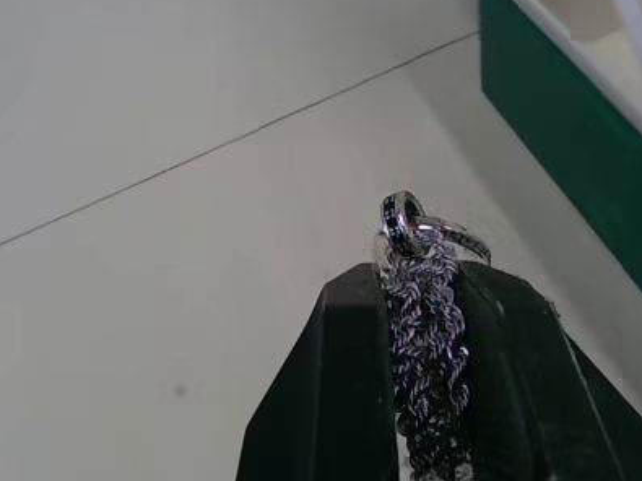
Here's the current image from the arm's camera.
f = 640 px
Which of the spot at [555, 41] and the spot at [483, 307] is at the greater distance from the camera?

the spot at [555, 41]

The spot at [597, 210] is how far from the camera? Measure in mm.

roughly 203 mm

Work out how far the spot at [447, 304] is from the camera's viewpoint. Measure in mm.

roughly 86 mm

